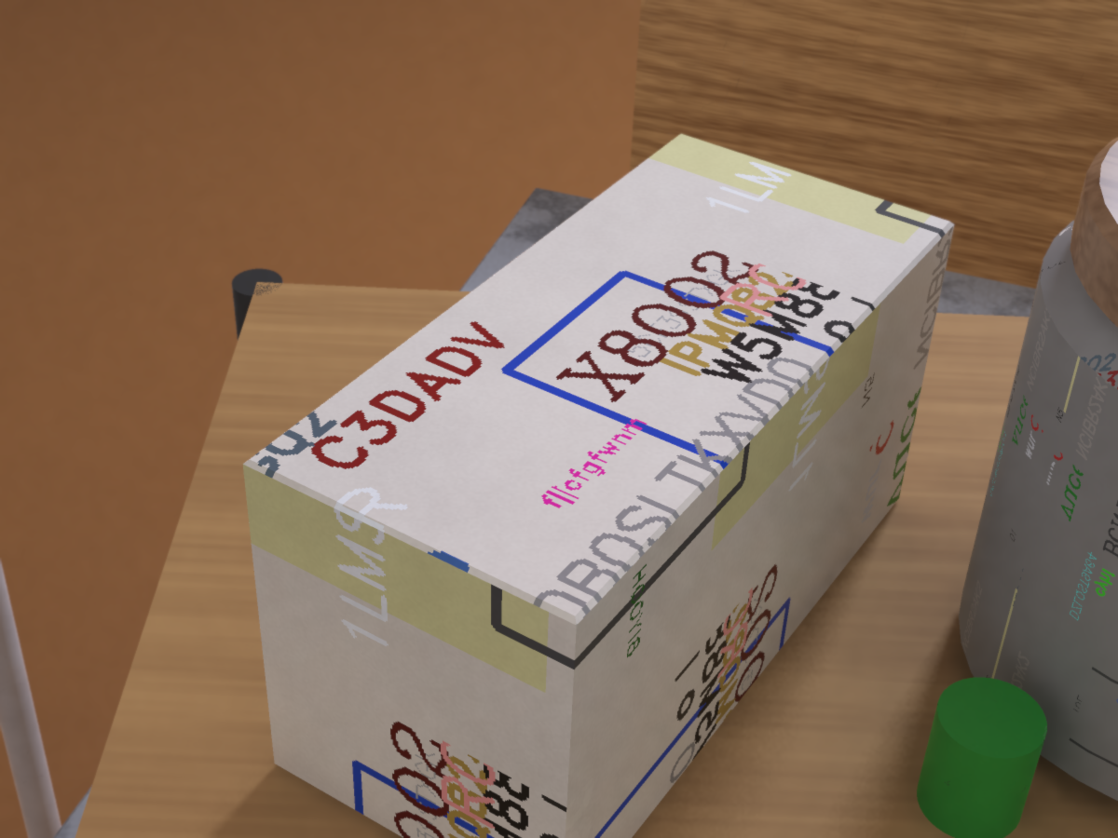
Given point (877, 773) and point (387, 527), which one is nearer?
point (387, 527)

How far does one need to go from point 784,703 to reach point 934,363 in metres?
0.127

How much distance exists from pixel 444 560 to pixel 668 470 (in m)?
0.041

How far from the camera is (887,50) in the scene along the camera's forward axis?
1.164 meters

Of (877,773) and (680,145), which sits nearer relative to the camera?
(877,773)

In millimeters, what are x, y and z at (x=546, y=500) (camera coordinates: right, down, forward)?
(-2, 13, 260)

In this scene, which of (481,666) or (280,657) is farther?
(280,657)

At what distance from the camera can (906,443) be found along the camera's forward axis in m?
0.364

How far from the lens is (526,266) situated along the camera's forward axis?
0.314 metres

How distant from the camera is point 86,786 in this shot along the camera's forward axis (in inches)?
59.58

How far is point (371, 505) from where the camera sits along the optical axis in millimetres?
258

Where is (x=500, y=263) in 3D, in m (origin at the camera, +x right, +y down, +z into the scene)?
(-0.033, -0.088, 0.953)

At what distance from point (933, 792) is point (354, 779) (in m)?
0.103

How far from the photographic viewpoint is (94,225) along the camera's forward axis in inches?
89.90

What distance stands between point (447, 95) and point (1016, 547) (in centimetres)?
240.1

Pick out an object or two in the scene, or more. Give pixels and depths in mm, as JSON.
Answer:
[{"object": "box", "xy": [591, 499], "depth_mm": 260}]

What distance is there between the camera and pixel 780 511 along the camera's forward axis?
0.303 meters

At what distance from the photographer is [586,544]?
25.2 cm
